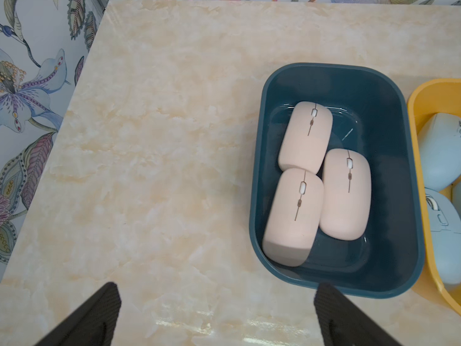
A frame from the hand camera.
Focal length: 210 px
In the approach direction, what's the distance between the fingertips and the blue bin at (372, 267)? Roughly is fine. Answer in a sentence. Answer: Depth-wise, along the approach, the blue bin at (372, 267) lies in front of the fingers by 10 cm.
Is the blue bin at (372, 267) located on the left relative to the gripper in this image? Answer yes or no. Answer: No.
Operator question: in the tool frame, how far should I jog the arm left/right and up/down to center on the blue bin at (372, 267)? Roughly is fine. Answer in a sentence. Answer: It's 17 cm to the right and 10 cm down in the gripper's frame.
